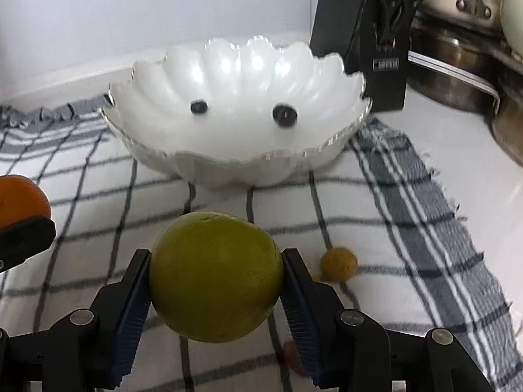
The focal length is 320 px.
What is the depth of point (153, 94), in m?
0.399
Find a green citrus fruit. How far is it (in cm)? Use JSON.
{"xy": [215, 270], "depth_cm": 9.5}
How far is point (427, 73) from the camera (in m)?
0.390
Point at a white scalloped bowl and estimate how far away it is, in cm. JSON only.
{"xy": [236, 141], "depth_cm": 34.9}
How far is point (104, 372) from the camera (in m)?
0.061
